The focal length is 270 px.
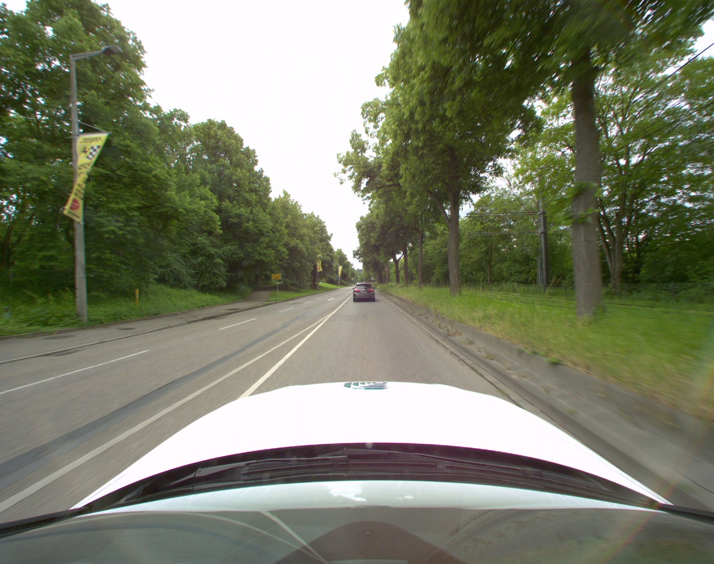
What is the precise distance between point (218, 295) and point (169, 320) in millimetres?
14018

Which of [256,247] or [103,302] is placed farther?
[256,247]

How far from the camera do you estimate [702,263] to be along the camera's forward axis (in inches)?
594

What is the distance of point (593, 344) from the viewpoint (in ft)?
11.4

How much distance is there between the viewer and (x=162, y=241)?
51.8ft

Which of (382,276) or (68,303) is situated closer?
(68,303)

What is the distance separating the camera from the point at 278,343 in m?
6.82

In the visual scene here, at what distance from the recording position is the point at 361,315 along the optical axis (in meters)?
12.4

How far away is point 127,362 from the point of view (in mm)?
5518

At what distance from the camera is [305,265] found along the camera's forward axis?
42.7 m

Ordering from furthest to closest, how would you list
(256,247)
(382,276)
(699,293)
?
(382,276), (256,247), (699,293)

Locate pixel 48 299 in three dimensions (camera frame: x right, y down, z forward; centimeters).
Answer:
(-1452, 85, 1236)

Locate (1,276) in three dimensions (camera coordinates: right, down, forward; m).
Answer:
(-18.57, -0.19, 13.76)

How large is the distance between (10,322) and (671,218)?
107ft

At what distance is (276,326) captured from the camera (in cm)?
956

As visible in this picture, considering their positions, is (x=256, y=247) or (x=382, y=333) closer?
(x=382, y=333)

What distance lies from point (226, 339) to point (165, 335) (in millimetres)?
3181

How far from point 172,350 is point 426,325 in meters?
7.13

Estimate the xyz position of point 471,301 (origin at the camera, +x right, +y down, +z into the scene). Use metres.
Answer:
(3.90, 0.75, 9.55)

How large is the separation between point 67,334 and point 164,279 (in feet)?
55.1

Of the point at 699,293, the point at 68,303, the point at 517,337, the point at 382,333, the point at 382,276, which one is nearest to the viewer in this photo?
the point at 517,337

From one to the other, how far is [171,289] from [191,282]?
4.76 feet

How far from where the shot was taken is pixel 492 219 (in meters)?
37.0
